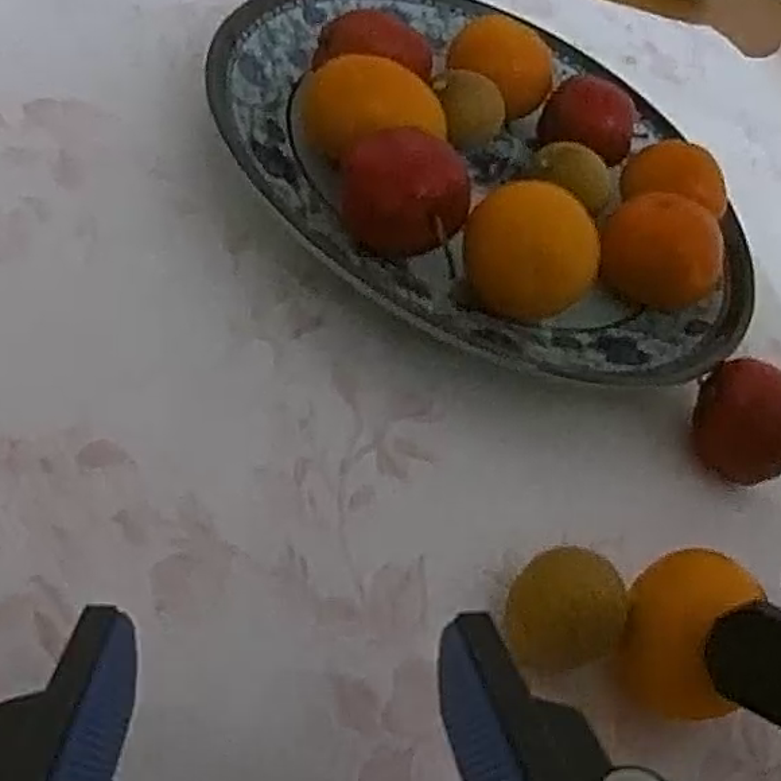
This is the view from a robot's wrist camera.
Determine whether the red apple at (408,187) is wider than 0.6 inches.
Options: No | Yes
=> Yes
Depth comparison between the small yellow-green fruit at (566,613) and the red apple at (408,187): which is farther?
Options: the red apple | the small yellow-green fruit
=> the red apple
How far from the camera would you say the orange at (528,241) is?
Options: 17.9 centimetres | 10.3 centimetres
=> 17.9 centimetres
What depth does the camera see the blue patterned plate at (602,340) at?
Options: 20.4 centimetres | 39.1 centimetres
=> 20.4 centimetres
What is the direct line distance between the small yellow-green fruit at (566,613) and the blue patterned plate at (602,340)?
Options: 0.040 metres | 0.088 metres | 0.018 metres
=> 0.088 metres
